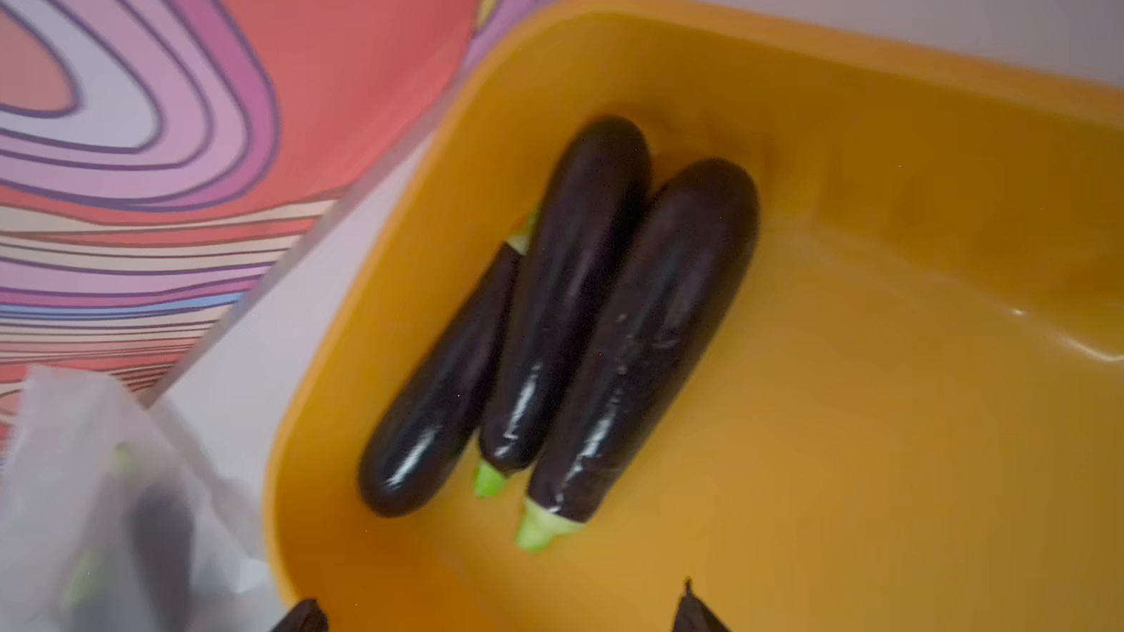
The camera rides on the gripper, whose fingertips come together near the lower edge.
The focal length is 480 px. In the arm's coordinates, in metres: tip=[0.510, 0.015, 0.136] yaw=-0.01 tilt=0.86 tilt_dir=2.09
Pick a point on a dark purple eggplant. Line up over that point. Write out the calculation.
Dark purple eggplant: at (688, 256)
Going straight down, the gripper lands at: (648, 553)
Gap right in the image ≈ 0.030 m
Gap up in the image ≈ 0.098 m
Image right, in the arm's axes = (cos(yaw), sin(yaw)) = (cos(-0.01), sin(-0.01)) = (1.000, -0.010)
Image up, in the arm's axes = (-sin(yaw), cos(yaw)) = (0.010, 1.000)
Move = gap right * image right + gap up * image up = 0.030 * (1.000, -0.010) + 0.098 * (0.010, 1.000) = (0.031, 0.098) m
Goal = tip + move = (0.510, 0.015) + (0.031, 0.098) = (0.541, 0.113) m
Distance to move = sqrt(0.031^2 + 0.098^2) = 0.103 m
Lined up before moving (within 0.02 m)? 0.103 >= 0.02, so no
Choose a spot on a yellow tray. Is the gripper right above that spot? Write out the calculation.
Yellow tray: at (916, 478)
Going straight down, the gripper lands at: (648, 553)
Gap right in the image ≈ 0.088 m
Gap up in the image ≈ 0.027 m
Image right, in the arm's axes = (cos(yaw), sin(yaw)) = (cos(-0.01), sin(-0.01)) = (1.000, -0.010)
Image up, in the arm's axes = (-sin(yaw), cos(yaw)) = (0.010, 1.000)
Move = gap right * image right + gap up * image up = 0.088 * (1.000, -0.010) + 0.027 * (0.010, 1.000) = (0.088, 0.026) m
Goal = tip + move = (0.510, 0.015) + (0.088, 0.026) = (0.598, 0.041) m
Distance to move = sqrt(0.088^2 + 0.026^2) = 0.092 m
Lined up (within 0.02 m)? 0.092 >= 0.02, so no
